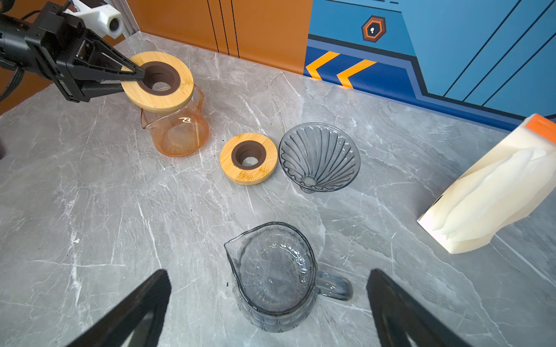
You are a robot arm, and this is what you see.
Q1. With y pointing up, when moving the mouse from the grey carafe at (272,300) to the orange carafe at (177,132), is the vertical offset negative or positive?
Options: negative | positive
A1. positive

Q2. In a swap of the grey carafe at (272,300) and the orange carafe at (177,132), is the orange carafe at (177,132)'s trip across the image toward the right or left?
Options: left | right
A2. right

Q3. If the grey carafe at (272,300) were knocked directly away from the orange carafe at (177,132), would it slide toward the left or right edge of the picture?
Options: left | right
A3. right

Q4. If the items were listed from top to bottom as they appear in the image, would the grey carafe at (272,300) come before the orange carafe at (177,132)?
Options: yes | no
A4. no

